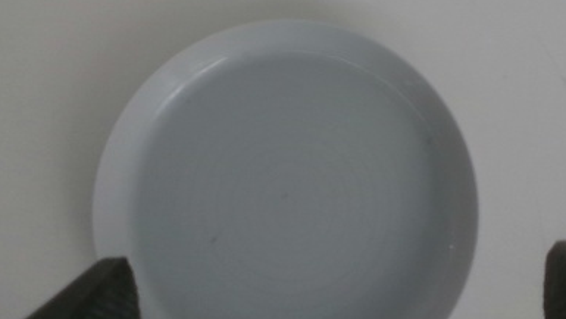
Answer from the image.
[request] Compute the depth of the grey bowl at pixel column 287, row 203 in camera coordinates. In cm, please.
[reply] I'd say 32.9 centimeters.
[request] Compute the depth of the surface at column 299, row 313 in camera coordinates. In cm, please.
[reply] I'd say 32.4 centimeters.
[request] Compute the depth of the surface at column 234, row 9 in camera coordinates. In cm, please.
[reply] I'd say 35.3 centimeters.
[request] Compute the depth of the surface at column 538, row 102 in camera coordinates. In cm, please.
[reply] I'd say 33.7 centimeters.
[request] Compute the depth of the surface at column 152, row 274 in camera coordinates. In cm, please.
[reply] I'd say 32.6 centimeters.
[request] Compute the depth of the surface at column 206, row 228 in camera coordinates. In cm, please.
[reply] I'd say 33.1 centimeters.
